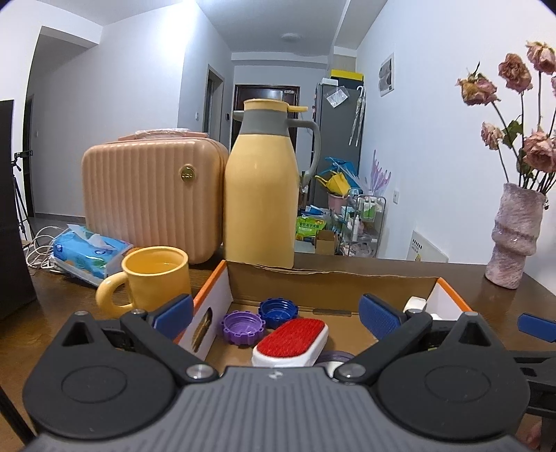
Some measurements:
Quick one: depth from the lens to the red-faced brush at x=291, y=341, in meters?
Somewhere near 0.233 meters.
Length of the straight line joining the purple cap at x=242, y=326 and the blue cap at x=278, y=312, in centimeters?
About 6.0 centimeters.
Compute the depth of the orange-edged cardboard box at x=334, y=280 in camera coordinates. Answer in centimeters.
35.5 centimeters.
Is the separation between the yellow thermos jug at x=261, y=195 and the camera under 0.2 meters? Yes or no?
No.
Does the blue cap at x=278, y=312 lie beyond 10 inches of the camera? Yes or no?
Yes.
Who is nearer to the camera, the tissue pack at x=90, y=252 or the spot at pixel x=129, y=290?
The nearer one is the spot at pixel x=129, y=290.
